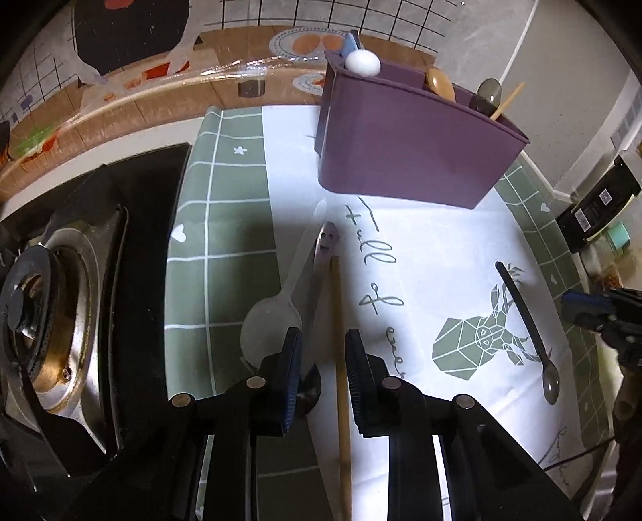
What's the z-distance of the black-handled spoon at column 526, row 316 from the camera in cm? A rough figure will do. 18
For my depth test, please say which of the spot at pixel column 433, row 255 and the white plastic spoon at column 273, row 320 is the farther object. spot at pixel column 433, row 255
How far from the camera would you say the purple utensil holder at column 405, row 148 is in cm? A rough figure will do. 16
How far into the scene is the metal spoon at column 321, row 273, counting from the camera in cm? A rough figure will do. 17
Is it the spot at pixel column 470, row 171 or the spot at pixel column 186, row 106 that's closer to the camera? spot at pixel column 470, row 171
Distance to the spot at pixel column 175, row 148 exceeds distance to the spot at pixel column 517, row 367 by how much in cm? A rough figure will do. 5
